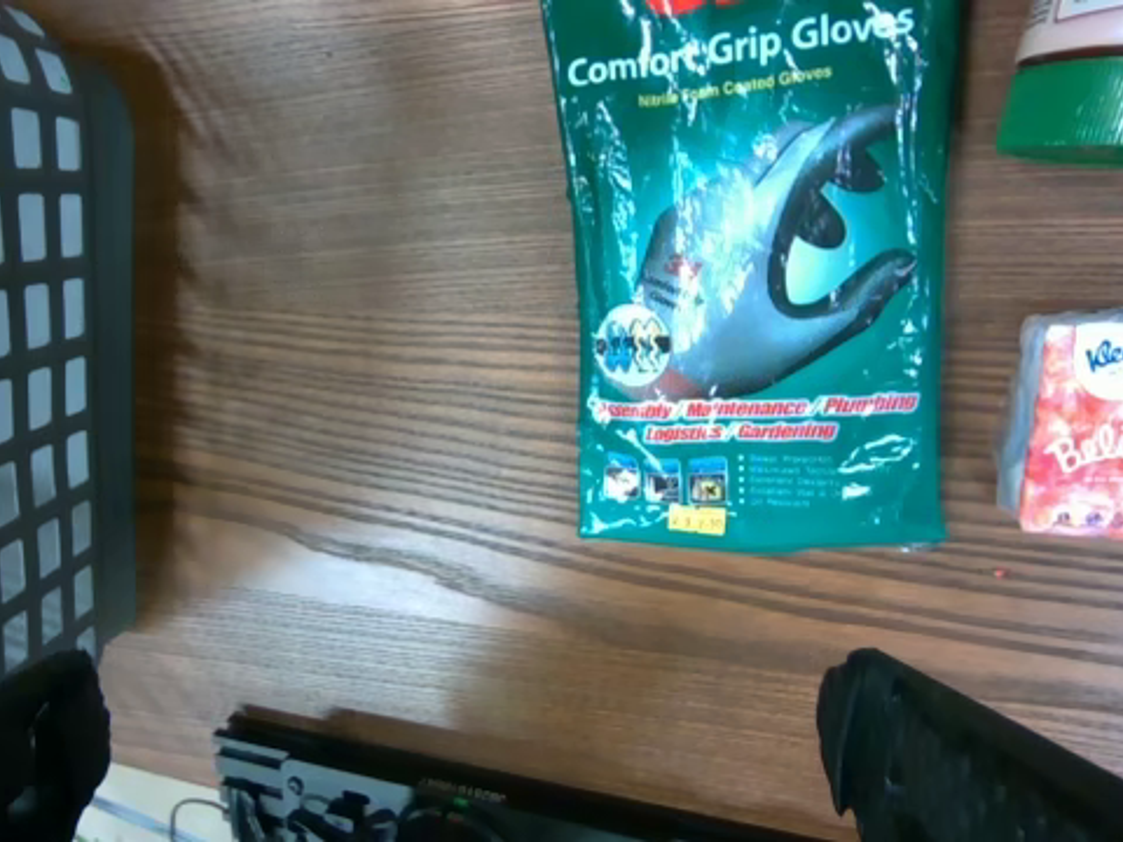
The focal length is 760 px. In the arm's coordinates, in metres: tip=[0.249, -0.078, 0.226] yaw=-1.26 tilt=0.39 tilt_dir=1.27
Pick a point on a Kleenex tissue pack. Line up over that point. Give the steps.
Kleenex tissue pack: at (1117, 433)
Spot straight below the gripper: (649, 387)
Error right in the image ≈ 0.151 m
Error up in the image ≈ -0.004 m
Image right, in the arm's axes = (cos(yaw), sin(yaw)) = (cos(-1.26), sin(-1.26)) = (0.306, -0.952)
Image up, in the arm's axes = (-sin(yaw), cos(yaw)) = (0.952, 0.306)
Move = error right * image right + error up * image up = 0.151 * (0.306, -0.952) + (-0.004) * (0.952, 0.306) = (0.042, -0.145) m
Goal = tip + move = (0.249, -0.078) + (0.042, -0.145) = (0.291, -0.223) m
Length of the move = sqrt(0.042^2 + (-0.145)^2) = 0.151 m
Lined up already (within 0.02 m)? 0.151 >= 0.02, so no
